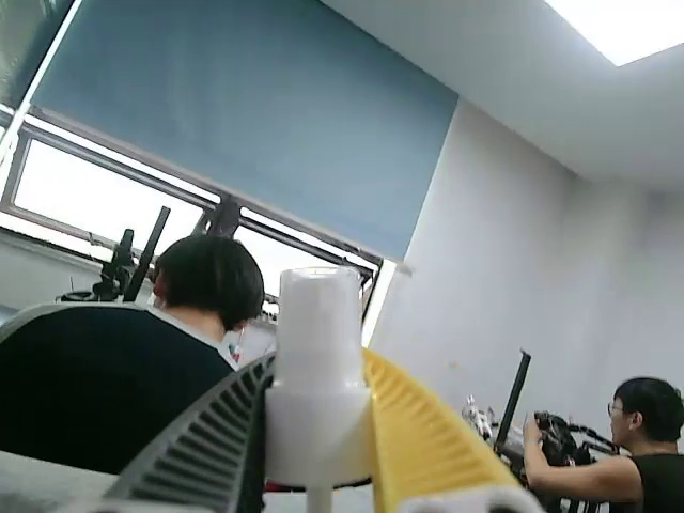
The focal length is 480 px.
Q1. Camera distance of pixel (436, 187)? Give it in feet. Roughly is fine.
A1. Close to 8 ft.

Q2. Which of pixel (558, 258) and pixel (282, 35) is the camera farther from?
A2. Looks like pixel (558, 258).

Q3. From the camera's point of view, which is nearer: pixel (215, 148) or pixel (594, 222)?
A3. I'd say pixel (215, 148).

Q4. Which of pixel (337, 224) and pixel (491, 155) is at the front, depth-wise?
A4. Pixel (337, 224), by the look of it.

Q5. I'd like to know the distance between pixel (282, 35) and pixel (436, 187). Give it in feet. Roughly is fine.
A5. 3 ft or so.

